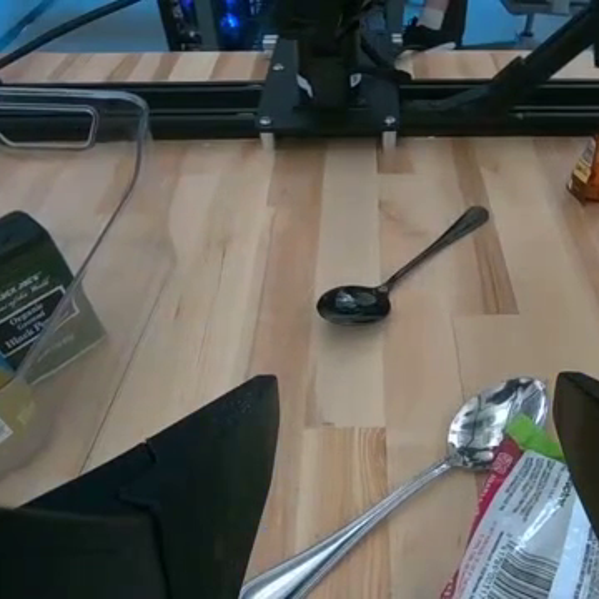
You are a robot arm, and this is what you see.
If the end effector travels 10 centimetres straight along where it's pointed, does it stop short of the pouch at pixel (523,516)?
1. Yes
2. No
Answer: 2.
